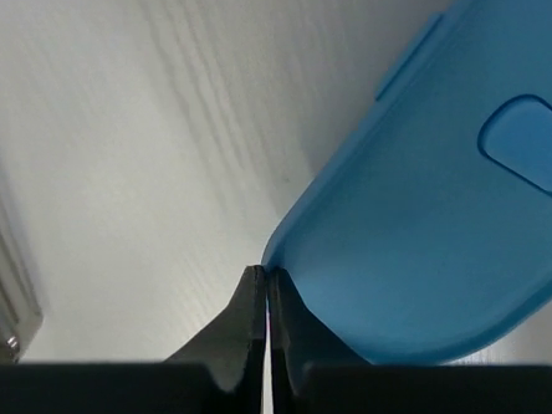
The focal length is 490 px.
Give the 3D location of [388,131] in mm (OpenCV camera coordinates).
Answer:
(33, -22, 143)

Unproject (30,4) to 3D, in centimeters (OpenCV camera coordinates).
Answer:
(-7.9, -6.5, 15.5)

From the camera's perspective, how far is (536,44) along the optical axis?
0.436 ft

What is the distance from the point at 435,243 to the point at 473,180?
0.078 feet

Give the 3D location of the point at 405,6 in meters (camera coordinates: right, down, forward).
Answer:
(0.037, -0.058, 0.141)

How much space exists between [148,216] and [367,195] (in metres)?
0.09

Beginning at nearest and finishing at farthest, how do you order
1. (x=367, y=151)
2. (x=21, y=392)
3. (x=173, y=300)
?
(x=21, y=392)
(x=367, y=151)
(x=173, y=300)

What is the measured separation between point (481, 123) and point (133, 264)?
0.15 meters

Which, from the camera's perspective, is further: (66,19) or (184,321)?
(184,321)

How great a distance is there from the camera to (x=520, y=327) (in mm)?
203

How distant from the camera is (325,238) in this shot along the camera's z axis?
0.15m

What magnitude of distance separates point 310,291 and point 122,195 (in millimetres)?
85

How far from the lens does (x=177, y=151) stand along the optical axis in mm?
178

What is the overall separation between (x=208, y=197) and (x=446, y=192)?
0.285 feet

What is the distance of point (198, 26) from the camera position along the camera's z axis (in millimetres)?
152

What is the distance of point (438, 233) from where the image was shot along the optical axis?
0.16 metres

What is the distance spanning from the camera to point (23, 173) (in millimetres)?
194

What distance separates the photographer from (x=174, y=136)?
175 mm

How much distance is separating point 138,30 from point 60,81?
0.120ft

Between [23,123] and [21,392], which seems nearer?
[21,392]

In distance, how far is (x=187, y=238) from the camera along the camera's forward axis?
7.89 inches

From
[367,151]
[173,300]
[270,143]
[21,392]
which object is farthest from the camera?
[173,300]

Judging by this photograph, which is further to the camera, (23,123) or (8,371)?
(23,123)
